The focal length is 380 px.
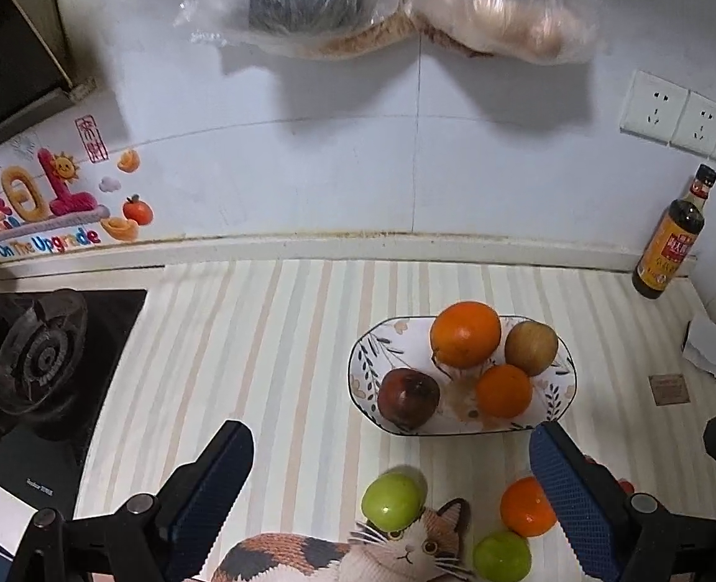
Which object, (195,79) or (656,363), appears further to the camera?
(656,363)

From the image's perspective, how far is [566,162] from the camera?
0.436 m

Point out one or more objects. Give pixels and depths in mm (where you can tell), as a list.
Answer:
- dark red apple [408, 398]: 367 mm
- pale apple [531, 346]: 400 mm
- gas stove [36, 355]
- oval leaf-patterned plate [361, 368]: 448 mm

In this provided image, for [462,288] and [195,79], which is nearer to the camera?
[195,79]

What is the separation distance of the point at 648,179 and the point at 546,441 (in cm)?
53.8

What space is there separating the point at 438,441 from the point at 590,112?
0.442 meters

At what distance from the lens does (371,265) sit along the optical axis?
1.919ft

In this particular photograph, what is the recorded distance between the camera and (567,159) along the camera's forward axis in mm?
431

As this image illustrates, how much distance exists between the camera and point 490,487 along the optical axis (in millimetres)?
357

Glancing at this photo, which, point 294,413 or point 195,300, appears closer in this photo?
point 294,413

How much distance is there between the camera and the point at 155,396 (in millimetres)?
457

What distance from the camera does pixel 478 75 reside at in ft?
1.206

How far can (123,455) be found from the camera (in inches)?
15.71

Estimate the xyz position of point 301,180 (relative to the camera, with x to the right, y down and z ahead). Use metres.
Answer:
(-0.078, -0.151, 0.505)

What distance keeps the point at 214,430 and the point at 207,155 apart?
36.0 cm

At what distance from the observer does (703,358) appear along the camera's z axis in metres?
0.404

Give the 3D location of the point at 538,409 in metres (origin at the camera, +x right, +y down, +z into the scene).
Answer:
(0.211, 0.138, 0.398)

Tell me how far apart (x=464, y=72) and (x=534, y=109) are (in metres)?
0.098
